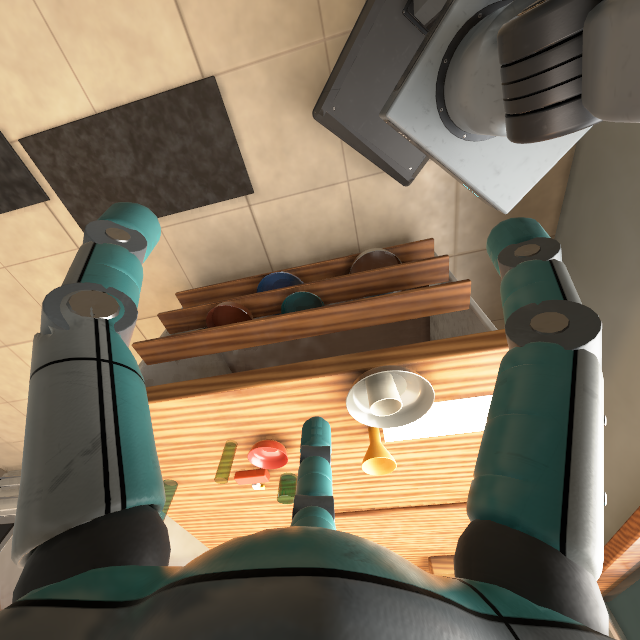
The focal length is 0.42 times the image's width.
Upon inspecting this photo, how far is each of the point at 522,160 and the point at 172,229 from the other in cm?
153.0

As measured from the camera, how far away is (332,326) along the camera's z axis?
111.9cm

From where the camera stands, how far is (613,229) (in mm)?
1168

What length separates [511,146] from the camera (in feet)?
1.614

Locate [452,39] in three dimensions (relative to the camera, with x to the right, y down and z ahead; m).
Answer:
(0.191, -0.404, 0.417)

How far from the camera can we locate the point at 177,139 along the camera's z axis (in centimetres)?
127.0

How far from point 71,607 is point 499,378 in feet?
0.258

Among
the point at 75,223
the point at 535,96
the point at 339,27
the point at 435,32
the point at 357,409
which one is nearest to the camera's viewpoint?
the point at 535,96

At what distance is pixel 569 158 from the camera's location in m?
1.302

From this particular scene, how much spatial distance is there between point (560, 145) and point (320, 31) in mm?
1058

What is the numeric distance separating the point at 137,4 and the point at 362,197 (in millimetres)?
1087

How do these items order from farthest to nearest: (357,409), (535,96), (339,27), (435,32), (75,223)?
(75,223)
(339,27)
(357,409)
(435,32)
(535,96)

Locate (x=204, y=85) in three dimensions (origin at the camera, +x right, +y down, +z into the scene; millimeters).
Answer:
(-464, -942, 1161)

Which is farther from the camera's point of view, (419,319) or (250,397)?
(419,319)

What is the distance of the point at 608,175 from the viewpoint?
1.147 m

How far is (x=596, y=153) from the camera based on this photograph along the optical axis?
1.181m

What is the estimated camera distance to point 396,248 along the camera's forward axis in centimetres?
136.9

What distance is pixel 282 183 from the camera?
138.2 centimetres

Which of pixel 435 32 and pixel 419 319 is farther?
pixel 419 319

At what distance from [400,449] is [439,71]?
3.392ft

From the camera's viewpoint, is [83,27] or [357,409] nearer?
[357,409]

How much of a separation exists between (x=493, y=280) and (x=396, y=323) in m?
0.592

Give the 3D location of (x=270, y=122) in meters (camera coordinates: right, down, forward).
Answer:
(-0.213, -0.849, 1.244)
